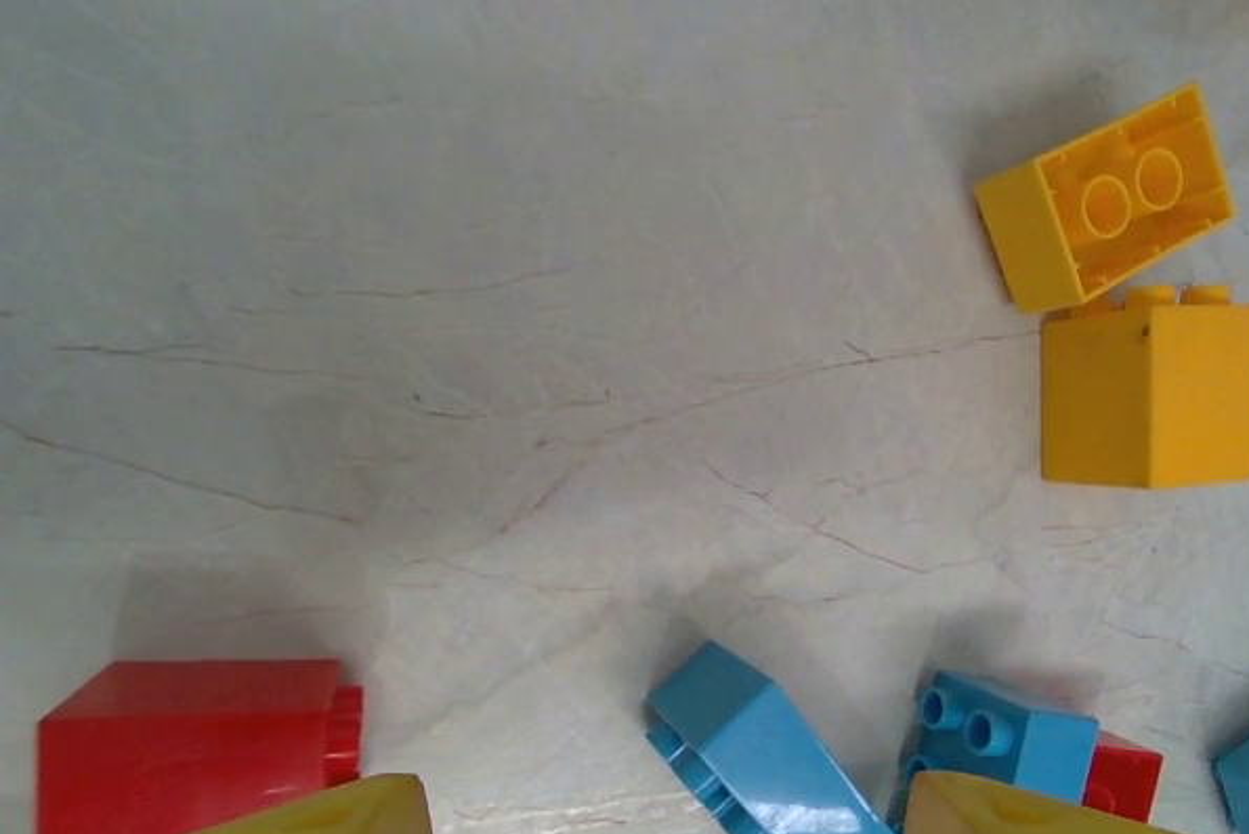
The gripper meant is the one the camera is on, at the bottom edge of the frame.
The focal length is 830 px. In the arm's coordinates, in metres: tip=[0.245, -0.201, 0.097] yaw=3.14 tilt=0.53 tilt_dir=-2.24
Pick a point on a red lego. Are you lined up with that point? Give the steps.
Red lego: pixel (160, 751)
Going straight down, the gripper lands at: (531, 665)
Gap right in the picture ≈ -0.060 m
Gap up in the picture ≈ -0.001 m
Picture right, in the arm's axes = (cos(yaw), sin(yaw)) = (cos(3.14), sin(3.14)) = (-1.000, 0.002)
Picture up, in the arm's axes = (-sin(yaw), cos(yaw)) = (-0.002, -1.000)
Move = gap right × picture right + gap up × picture up = -0.060 × (-1.000, 0.002) + (-0.001) × (-0.002, -1.000) = (0.060, 0.001) m
Goal = tip + move = (0.245, -0.201) + (0.060, 0.001) = (0.305, -0.200) m
Length of the move = √(0.060² + 0.001²) = 0.060 m
Lined up (within 0.02 m)? 0.060 ≥ 0.02, so no
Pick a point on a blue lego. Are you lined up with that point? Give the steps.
Blue lego: pixel (729, 734)
Going straight down, the gripper lands at: (531, 665)
Gap right in the picture ≈ 0.029 m
Gap up in the picture ≈ -0.008 m
Picture right, in the arm's axes = (cos(yaw), sin(yaw)) = (cos(3.14), sin(3.14)) = (-1.000, 0.002)
Picture up, in the arm's axes = (-sin(yaw), cos(yaw)) = (-0.002, -1.000)
Move = gap right × picture right + gap up × picture up = 0.029 × (-1.000, 0.002) + (-0.008) × (-0.002, -1.000) = (-0.029, 0.008) m
Goal = tip + move = (0.245, -0.201) + (-0.029, 0.008) = (0.216, -0.193) m
Length of the move = √((-0.029)² + 0.008²) = 0.030 m
Lined up (within 0.02 m)? 0.030 ≥ 0.02, so no
